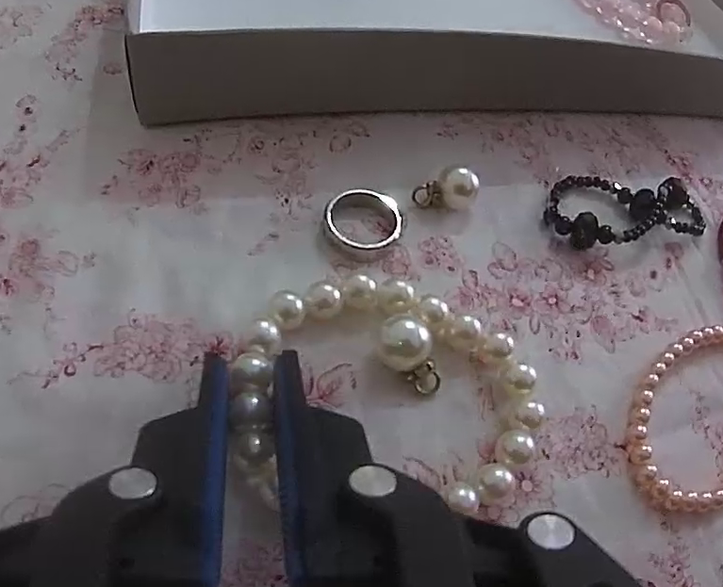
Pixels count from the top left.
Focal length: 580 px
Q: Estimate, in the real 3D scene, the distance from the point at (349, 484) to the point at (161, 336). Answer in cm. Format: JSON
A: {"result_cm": 7.4}
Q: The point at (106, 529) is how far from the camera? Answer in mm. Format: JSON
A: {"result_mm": 62}
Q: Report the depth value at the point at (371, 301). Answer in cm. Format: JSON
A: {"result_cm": 14.5}
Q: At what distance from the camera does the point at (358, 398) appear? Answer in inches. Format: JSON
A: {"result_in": 5.2}
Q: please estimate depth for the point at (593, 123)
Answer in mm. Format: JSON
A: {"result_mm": 208}
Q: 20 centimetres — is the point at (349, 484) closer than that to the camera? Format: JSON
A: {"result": true}
